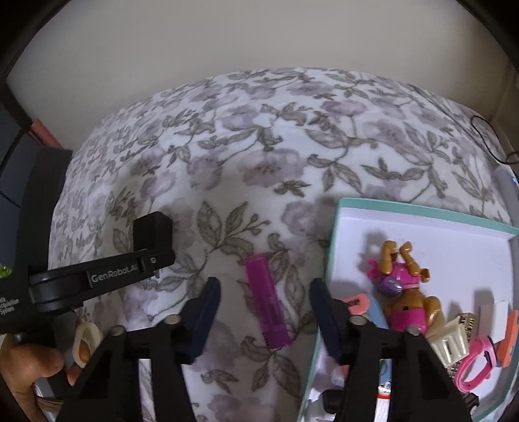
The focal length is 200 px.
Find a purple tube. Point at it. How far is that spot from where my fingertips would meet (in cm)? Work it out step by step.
Where the fingertips would meet: pixel (264, 284), depth ~ 12.9 cm
Purple tube: pixel (268, 300), depth ~ 15.4 cm
Forward = object depth - fingertip depth = 15.4 - 12.9 = 2.5 cm
Right of the fingertips ~ 0.3 cm
Down from the fingertips ~ 2.1 cm
Total distance = sqrt(forward**2 + right**2 + down**2) = sqrt(2.5**2 + 0.3**2 + 2.1**2) = 3.3 cm
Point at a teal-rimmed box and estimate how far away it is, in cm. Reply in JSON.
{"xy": [422, 213], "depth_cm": 13.8}
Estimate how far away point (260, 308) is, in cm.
15.3
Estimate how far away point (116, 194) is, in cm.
26.7
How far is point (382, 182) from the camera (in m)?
0.181
